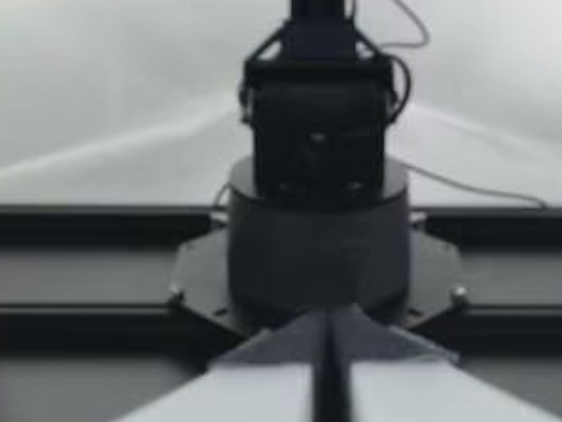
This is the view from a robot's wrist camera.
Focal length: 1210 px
How far does the camera sit from pixel (103, 176) in centimetres? Number only. Answer: 105.4
How far does the camera sit from pixel (0, 89) in centimetres? Number only. Answer: 102.2
How far does the camera sit from pixel (475, 243) in centimetres? Number only. Answer: 91.6
How far does the camera sit from pixel (150, 315) in centimetres? Number only. Answer: 79.7
How far does the camera sit from pixel (21, 2) in centimetres? Number only. Answer: 100.1
How far does the camera sit from pixel (125, 97) in centimetres? Number only. Answer: 108.0
Give the depth of pixel (72, 362) relative to the camera. (in centimetres) Number only. Answer: 77.1
